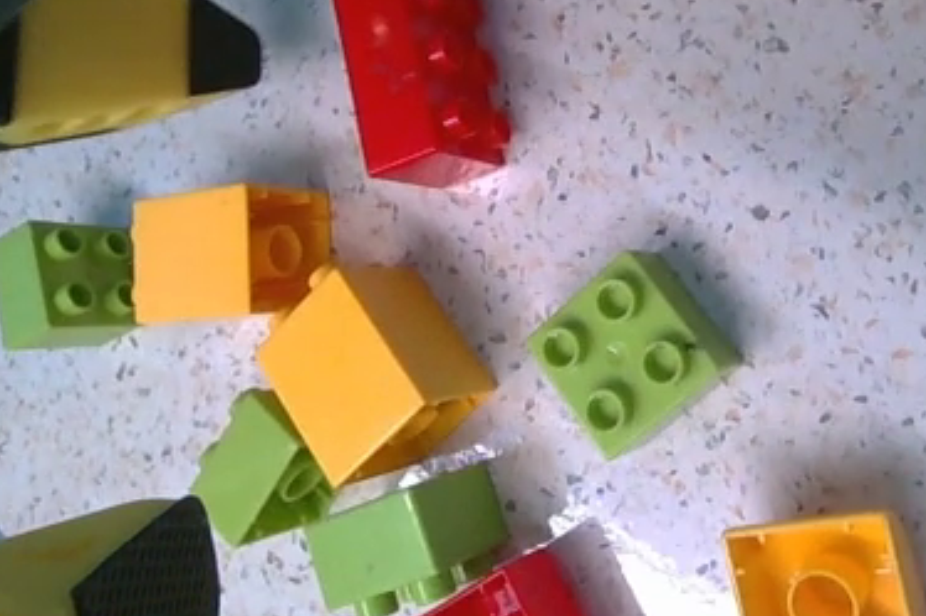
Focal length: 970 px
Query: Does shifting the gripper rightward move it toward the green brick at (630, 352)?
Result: yes
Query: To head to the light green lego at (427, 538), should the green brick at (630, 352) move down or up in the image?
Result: down
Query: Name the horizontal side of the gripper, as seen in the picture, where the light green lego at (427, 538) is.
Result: left
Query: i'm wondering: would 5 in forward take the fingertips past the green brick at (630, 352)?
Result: yes
